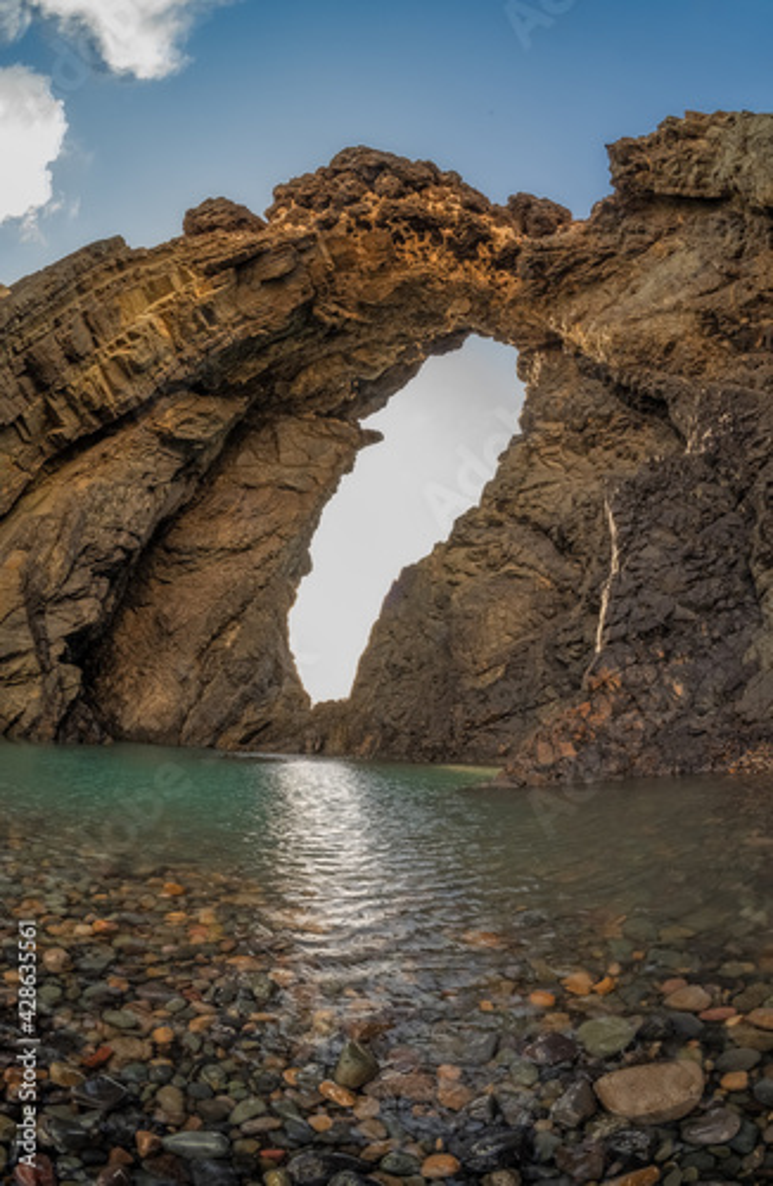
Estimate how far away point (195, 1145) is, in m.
2.25
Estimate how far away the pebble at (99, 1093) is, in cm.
245.3
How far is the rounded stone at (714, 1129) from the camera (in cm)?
227.5
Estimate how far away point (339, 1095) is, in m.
2.57
